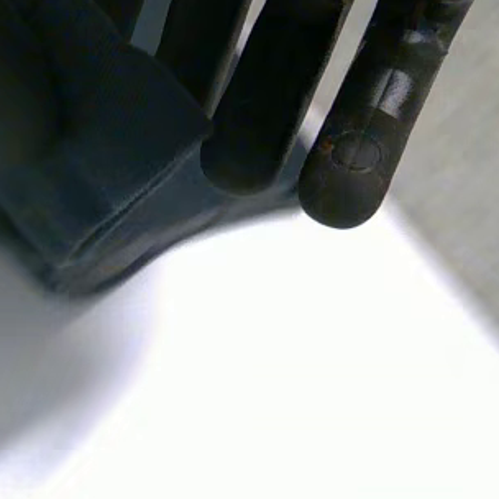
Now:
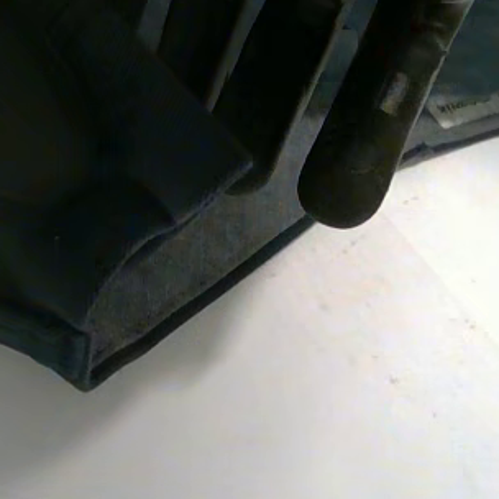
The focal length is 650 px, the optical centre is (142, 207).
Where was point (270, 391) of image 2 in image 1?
out of view
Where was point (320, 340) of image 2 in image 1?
out of view
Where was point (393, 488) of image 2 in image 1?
out of view
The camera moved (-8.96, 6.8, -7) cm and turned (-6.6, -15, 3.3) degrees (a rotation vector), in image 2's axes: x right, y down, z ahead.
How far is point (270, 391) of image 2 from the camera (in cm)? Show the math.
Same point in image 1: out of view, so can't triangulate
Depth by eye ≈ 16.2 cm
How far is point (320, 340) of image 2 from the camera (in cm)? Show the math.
Same point in image 1: out of view, so can't triangulate
Depth by eye ≈ 17.9 cm
